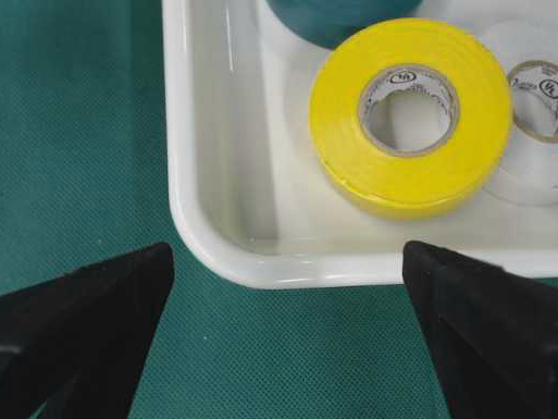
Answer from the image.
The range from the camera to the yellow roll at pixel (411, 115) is 30 cm.
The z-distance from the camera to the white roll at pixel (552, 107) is 30 cm.
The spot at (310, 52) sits 31 cm from the camera.
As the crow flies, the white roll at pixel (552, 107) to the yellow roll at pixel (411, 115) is 6 cm.
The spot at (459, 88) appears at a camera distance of 28 cm.
